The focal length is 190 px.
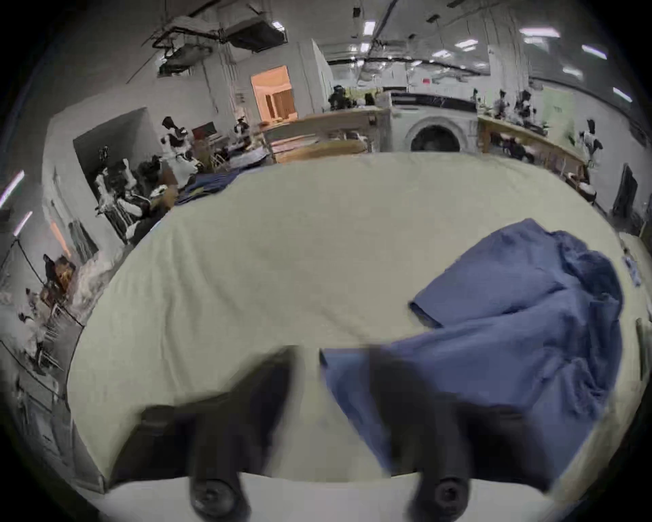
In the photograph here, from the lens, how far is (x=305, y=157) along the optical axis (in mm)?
1319

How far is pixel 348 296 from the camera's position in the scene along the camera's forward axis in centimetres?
22.6

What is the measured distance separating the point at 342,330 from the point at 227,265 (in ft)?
0.738

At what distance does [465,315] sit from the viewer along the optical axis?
166mm

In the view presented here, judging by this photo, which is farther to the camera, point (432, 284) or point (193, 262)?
point (193, 262)

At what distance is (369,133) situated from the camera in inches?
46.28

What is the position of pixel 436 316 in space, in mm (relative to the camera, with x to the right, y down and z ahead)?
(117, 58, 179)

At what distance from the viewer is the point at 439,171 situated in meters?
0.470

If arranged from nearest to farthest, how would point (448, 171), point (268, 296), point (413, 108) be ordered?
point (268, 296)
point (448, 171)
point (413, 108)

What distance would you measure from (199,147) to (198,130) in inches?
28.06

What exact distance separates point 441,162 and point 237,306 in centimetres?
72.1

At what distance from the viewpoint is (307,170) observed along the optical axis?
613 mm

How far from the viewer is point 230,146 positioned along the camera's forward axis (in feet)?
9.189

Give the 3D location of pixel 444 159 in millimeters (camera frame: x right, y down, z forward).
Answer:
(429, -371, 558)

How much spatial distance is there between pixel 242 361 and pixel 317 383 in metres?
0.090

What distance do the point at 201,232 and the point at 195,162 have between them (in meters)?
3.369

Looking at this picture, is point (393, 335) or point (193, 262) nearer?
point (393, 335)

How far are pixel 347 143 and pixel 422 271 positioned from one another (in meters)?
1.608

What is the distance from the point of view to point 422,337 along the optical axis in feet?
0.522

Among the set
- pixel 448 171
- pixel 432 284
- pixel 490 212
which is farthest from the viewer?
pixel 448 171

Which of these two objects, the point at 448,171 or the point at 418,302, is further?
the point at 448,171

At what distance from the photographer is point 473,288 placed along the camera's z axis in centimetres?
18.9

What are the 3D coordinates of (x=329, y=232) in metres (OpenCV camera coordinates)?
(0.006, -0.049, 0.323)
